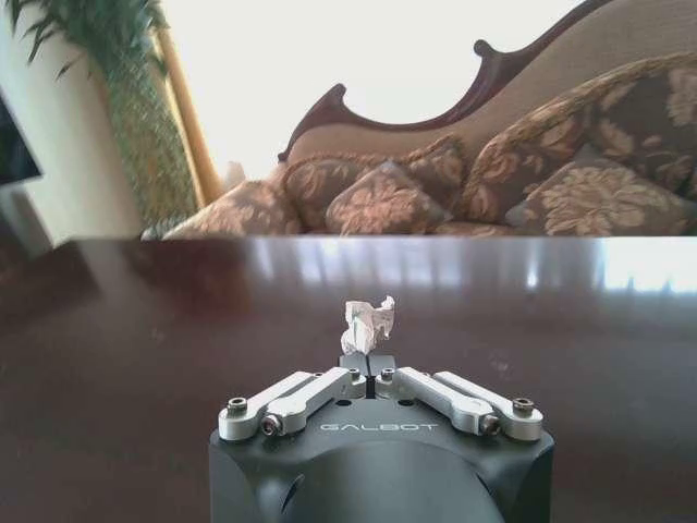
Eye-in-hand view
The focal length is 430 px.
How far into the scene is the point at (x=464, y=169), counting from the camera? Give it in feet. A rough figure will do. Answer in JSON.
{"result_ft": 5}

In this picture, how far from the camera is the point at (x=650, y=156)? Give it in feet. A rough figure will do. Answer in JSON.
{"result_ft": 4}

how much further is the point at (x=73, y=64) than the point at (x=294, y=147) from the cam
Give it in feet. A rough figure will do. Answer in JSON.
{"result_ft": 2}

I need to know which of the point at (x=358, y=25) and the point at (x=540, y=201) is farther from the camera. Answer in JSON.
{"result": "point at (x=358, y=25)"}

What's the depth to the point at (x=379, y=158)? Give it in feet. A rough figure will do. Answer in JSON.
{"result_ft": 5}

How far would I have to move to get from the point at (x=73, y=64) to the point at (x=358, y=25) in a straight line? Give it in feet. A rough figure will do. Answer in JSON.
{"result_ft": 6}

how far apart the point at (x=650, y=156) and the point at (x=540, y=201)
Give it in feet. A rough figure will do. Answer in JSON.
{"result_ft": 1}

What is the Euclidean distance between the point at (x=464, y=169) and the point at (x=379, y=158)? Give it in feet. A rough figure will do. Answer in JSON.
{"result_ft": 1}

